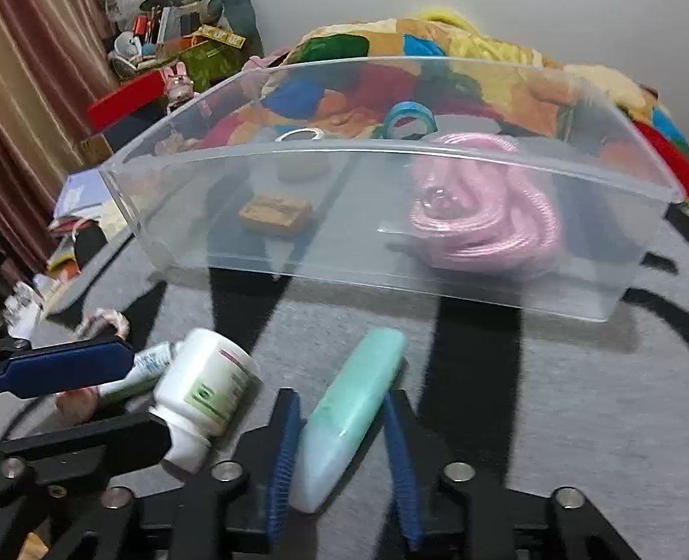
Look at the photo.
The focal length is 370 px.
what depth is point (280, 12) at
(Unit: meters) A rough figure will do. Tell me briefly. In this image, the depth of point (280, 12) is roughly 1.42m.
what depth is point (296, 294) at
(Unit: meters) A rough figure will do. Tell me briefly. In this image, the depth of point (296, 294) is roughly 0.17m.
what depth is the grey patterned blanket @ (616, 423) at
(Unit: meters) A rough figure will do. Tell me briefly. In this image, the depth of the grey patterned blanket @ (616, 423) is roughly 0.10m.
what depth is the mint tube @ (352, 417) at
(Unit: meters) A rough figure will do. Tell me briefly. In this image, the depth of the mint tube @ (352, 417) is roughly 0.11m.
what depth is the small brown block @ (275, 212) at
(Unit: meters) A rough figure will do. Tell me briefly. In this image, the depth of the small brown block @ (275, 212) is roughly 0.15m.
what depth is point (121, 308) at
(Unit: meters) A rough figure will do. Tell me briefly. In this image, the depth of point (121, 308) is roughly 0.19m.
